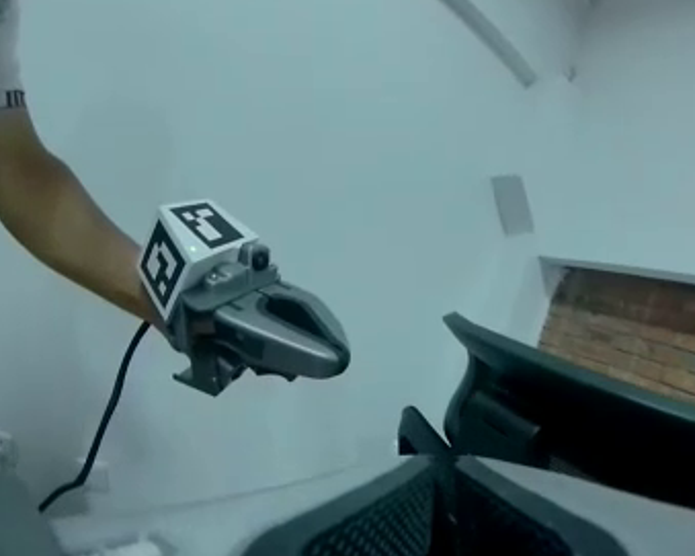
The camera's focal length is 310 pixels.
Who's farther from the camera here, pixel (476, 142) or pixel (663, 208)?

Pixel (476, 142).

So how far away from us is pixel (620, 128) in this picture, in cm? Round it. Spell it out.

Eighty-five centimetres.

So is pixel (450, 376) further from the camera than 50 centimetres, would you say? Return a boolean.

True

